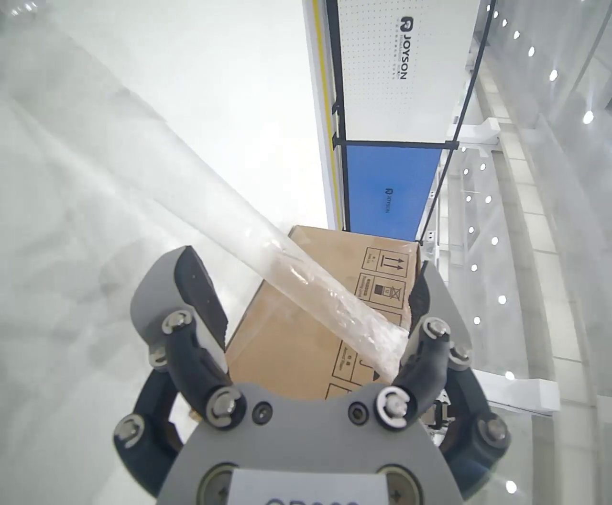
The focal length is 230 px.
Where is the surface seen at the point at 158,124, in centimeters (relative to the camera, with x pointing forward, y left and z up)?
(12.5, 8.6, 7.3)

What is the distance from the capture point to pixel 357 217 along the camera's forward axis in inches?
126.71

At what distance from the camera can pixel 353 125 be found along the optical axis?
219.8 cm

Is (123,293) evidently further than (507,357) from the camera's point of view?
No

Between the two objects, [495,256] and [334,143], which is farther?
[495,256]

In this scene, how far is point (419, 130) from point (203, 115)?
95.67 inches

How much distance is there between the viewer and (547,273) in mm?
4354

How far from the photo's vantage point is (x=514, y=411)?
4.109 meters

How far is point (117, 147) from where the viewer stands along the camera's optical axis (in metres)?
0.109

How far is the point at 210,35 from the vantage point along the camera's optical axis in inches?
5.69

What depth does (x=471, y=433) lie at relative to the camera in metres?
0.060

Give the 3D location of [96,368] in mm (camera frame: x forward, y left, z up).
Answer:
(115, 116, -63)

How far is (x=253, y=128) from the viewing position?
0.207 metres

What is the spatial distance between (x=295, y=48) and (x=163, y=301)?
29.5 cm

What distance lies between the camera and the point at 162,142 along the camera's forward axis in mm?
127

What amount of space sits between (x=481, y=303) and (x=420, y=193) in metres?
4.802

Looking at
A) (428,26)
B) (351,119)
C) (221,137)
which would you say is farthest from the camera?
(351,119)

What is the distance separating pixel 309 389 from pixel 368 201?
9.581 ft

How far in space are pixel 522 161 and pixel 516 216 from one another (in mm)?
1382

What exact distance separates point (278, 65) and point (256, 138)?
83 millimetres

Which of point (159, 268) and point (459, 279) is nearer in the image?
point (159, 268)

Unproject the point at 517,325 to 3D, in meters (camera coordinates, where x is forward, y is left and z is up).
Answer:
(4.660, -4.442, -1.576)

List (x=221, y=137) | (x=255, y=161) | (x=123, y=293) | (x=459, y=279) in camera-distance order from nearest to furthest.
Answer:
(x=123, y=293)
(x=221, y=137)
(x=255, y=161)
(x=459, y=279)
